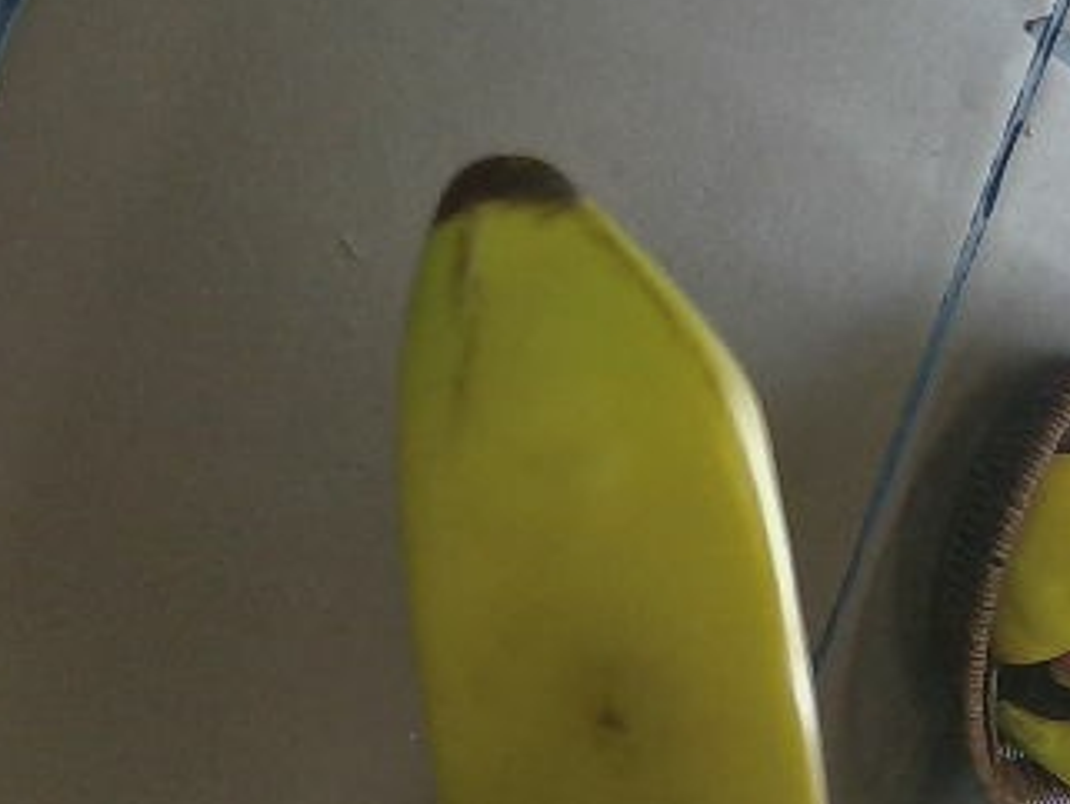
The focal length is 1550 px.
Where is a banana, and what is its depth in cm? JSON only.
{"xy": [621, 718], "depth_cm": 11.5}
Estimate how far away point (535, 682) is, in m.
0.116
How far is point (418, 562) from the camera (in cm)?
12.5
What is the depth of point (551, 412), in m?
0.122
